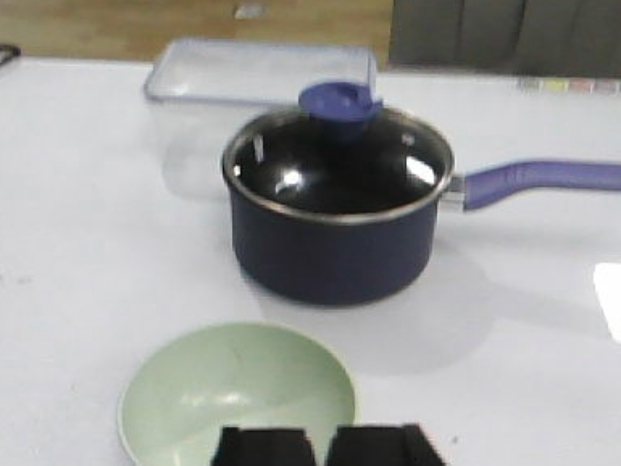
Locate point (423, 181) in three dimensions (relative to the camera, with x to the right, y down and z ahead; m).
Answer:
(0.083, -0.038, 0.587)

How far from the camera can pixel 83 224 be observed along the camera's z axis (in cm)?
66.9

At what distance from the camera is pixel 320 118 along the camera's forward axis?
55.8 centimetres

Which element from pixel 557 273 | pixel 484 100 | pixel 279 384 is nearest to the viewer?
pixel 279 384

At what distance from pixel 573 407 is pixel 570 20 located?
3.870ft

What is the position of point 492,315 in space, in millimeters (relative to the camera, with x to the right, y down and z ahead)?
(137, 62, 596)

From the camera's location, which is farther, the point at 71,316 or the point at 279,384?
the point at 71,316

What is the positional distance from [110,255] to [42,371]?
12.9 cm

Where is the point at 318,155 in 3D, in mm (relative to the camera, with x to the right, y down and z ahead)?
(6, -58, 598)

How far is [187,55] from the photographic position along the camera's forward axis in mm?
755

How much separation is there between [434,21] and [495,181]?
1072 millimetres

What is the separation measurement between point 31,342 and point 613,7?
1.232 m

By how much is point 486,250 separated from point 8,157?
1.460 feet

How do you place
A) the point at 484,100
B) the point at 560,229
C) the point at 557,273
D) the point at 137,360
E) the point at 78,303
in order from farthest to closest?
1. the point at 484,100
2. the point at 560,229
3. the point at 557,273
4. the point at 78,303
5. the point at 137,360

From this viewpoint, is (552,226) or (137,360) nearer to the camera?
(137,360)

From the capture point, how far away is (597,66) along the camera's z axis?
1.483m

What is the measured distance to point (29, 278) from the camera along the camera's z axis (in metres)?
0.612

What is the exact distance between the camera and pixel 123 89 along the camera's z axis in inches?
34.15

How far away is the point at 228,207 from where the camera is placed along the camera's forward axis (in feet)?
2.291

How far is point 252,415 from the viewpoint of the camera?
20.18 inches

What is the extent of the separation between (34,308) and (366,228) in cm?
25.3

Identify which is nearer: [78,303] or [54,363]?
[54,363]

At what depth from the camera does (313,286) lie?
1.902 ft
